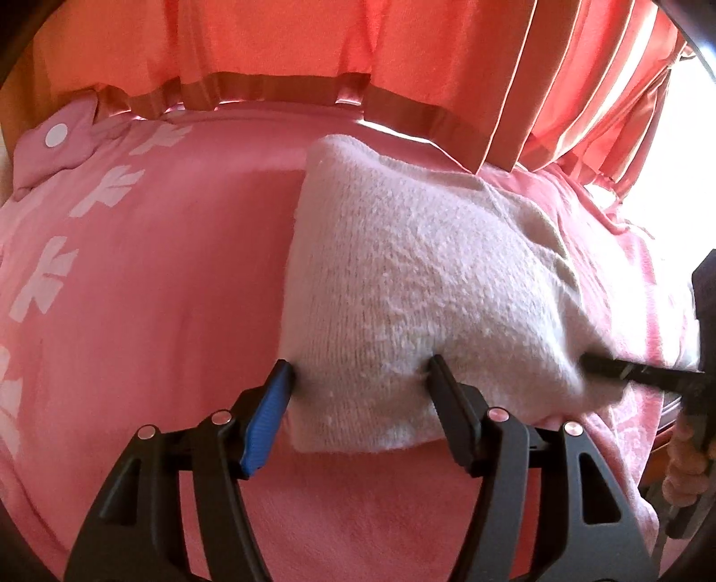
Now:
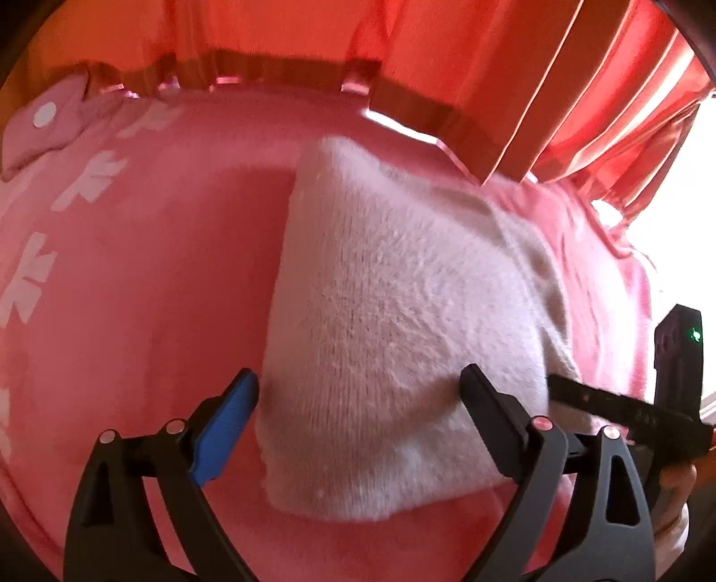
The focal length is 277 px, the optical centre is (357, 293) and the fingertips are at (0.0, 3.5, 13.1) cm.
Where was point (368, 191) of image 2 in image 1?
[369, 177]
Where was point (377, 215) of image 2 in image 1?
[380, 196]
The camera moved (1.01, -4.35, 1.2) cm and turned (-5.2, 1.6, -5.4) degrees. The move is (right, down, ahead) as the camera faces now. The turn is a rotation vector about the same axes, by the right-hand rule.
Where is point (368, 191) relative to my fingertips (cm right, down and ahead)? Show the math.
Match in image 1: (369, 177)
Lens distortion: too large to triangulate
Depth ≈ 16.5 cm
Right of the camera ≈ 0.7 cm
Down from the camera ≈ -6.3 cm
Offset = (right, down, depth) − fingertips = (0.7, -6.3, 16.5) − (0.0, 3.5, 13.1) = (0.7, -9.8, 3.4) cm
Between the fingers? no
